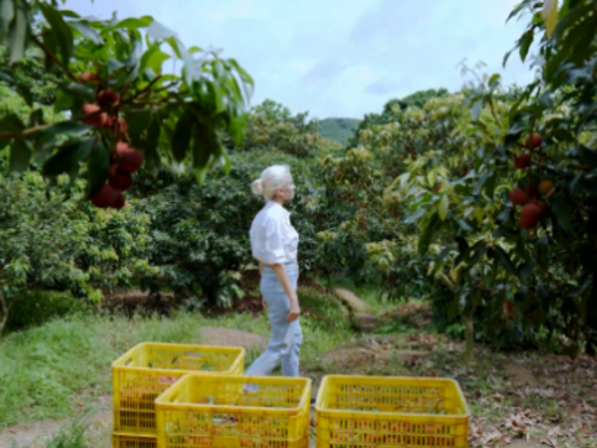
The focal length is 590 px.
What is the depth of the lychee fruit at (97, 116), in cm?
82.8
